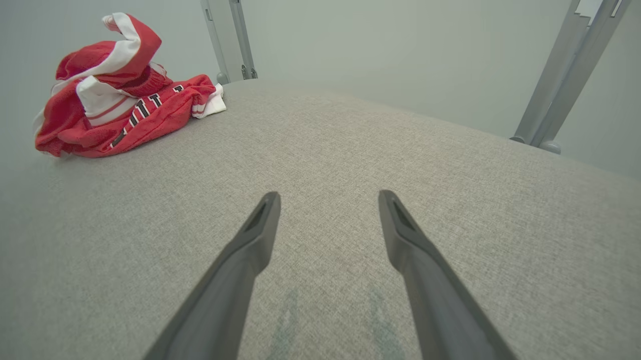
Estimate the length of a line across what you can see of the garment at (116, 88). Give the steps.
Actual span ≈ 12.8 cm
Endpoints: (97, 43), (140, 144)
Apparent span = √((140 - 97)² + (144 - 43)²) = 110 px
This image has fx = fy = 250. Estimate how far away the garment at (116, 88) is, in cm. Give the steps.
Distance = focal length × actual span / apparent span = 250 × 12.8 / 110 = 29.1 cm
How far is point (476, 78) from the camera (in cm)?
51.3
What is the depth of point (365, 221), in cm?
18.1
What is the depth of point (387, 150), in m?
0.253
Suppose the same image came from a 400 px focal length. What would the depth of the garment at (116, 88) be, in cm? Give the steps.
Distance = focal length × actual span / apparent span = 400 × 12.8 / 110 = 46.5 cm
